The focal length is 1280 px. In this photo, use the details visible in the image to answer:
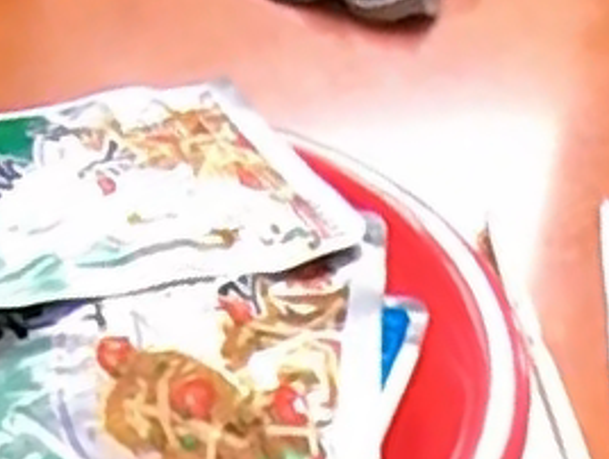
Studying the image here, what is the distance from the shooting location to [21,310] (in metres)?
0.34

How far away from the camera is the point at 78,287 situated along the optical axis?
1.137 feet

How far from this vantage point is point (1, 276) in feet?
1.14

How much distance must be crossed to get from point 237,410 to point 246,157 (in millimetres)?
115

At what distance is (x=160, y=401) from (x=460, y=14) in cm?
43.8

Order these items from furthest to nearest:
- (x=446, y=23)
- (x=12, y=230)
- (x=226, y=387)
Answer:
(x=446, y=23) → (x=12, y=230) → (x=226, y=387)

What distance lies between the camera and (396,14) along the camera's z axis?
67.8 centimetres

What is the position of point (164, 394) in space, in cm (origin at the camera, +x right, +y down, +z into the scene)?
(-3.5, 4.1, 32.0)

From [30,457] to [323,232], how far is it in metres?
0.12

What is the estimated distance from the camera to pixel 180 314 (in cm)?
34.8

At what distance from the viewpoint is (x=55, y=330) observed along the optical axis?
1.101 feet

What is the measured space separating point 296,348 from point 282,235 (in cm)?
4.8

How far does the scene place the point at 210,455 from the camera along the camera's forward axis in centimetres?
31.1

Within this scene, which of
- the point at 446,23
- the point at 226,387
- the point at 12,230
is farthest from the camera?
the point at 446,23

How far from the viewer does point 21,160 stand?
394mm

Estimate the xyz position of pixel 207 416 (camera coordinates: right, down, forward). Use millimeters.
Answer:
(-24, 46, 319)

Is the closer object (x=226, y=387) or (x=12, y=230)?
(x=226, y=387)

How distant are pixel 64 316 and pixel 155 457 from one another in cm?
5.1

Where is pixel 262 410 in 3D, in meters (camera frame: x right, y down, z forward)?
(-0.011, 0.045, 0.323)

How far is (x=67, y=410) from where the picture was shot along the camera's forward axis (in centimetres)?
31.8

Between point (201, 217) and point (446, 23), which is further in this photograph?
point (446, 23)

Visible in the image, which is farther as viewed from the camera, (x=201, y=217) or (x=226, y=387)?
(x=201, y=217)

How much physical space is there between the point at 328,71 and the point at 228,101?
0.19 m
